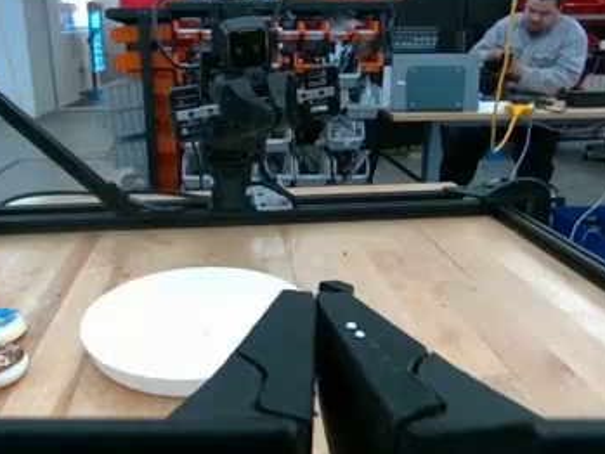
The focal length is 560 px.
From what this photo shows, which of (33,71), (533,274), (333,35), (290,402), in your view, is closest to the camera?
(290,402)

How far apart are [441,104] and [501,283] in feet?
5.49

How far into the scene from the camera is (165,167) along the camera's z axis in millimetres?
2379

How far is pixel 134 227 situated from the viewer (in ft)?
2.39

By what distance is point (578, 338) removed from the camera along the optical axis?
1.585 feet

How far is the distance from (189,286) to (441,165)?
6.572ft

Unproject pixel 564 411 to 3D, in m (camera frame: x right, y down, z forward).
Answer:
(0.172, 0.122, 0.390)

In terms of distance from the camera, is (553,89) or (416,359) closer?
(416,359)

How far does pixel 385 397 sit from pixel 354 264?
0.57m

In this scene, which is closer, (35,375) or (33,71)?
(35,375)

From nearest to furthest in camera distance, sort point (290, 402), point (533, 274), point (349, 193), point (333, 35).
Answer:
point (290, 402) → point (533, 274) → point (349, 193) → point (333, 35)

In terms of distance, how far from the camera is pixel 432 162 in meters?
2.36

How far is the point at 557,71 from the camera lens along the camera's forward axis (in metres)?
2.23

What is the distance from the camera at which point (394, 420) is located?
0.06 meters

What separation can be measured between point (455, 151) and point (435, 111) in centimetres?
28.1

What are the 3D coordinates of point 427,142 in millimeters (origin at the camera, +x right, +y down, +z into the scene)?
(502, -344, 2329)

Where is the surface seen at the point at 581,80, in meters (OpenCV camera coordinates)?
(1.116, -0.592, 2.329)

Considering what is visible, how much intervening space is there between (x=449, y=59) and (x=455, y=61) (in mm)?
20

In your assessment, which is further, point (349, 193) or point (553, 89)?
point (553, 89)

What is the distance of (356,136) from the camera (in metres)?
2.15

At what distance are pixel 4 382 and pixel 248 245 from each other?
1.108 ft

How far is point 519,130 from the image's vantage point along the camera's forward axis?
7.513ft

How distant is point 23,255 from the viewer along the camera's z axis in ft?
2.11
